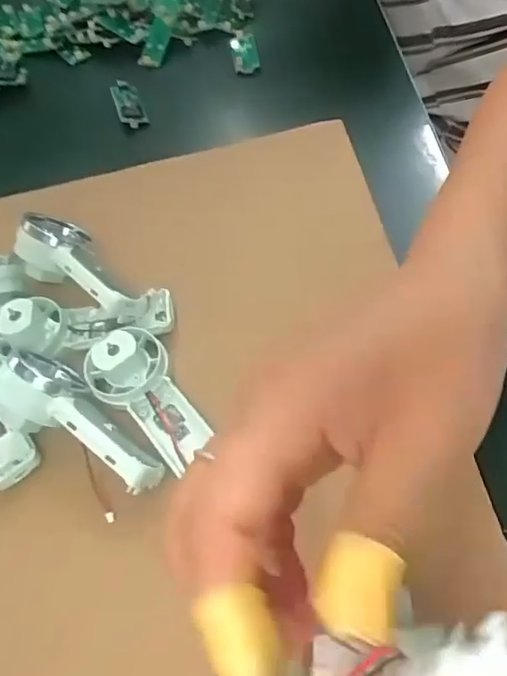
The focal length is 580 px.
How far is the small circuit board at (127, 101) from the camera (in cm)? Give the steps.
Endpoints: (117, 79), (137, 129)
Actual span ~ 4.0 cm
Span in the image = sqrt((137 - 117)**2 + (129 - 79)**2) = 54 px
Depth = focal length * actual span / span in the image = 580 * 4.0 / 54 = 43.0 cm
